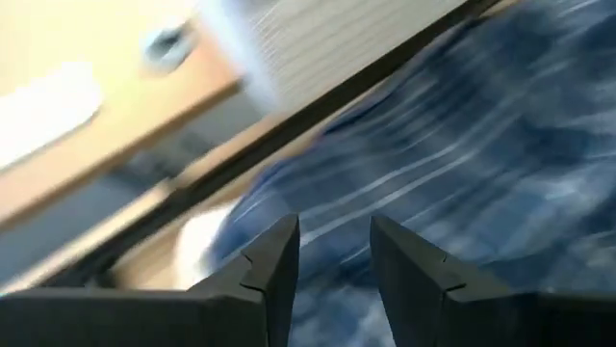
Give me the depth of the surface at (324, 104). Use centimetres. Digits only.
36.6

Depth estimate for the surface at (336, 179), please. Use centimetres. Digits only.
27.0

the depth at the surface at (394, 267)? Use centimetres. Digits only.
8.3

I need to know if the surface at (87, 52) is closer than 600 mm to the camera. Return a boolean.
True

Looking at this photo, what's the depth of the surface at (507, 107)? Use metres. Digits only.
0.333

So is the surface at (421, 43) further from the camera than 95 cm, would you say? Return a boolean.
False

